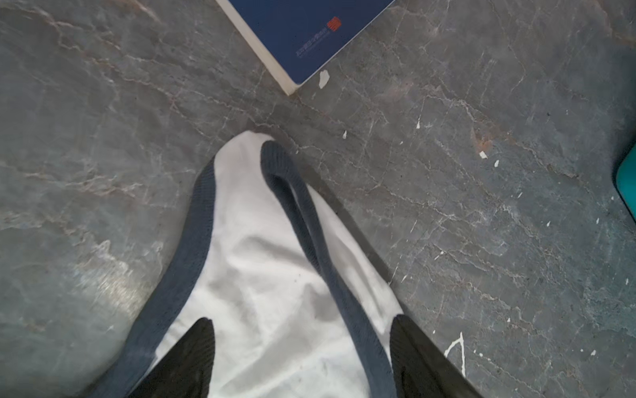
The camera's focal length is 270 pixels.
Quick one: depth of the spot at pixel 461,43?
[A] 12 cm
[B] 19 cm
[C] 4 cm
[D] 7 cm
B

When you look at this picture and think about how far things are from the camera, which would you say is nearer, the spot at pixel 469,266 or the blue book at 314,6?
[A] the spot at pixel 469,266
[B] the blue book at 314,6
B

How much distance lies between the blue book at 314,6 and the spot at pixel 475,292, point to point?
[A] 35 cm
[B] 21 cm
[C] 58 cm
B

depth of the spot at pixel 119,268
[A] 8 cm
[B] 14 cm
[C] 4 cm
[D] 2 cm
B

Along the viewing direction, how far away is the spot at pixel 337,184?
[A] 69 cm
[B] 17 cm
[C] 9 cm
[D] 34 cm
B

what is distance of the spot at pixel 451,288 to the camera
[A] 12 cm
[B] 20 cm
B

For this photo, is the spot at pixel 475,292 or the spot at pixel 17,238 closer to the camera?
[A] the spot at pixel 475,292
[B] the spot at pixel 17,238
B

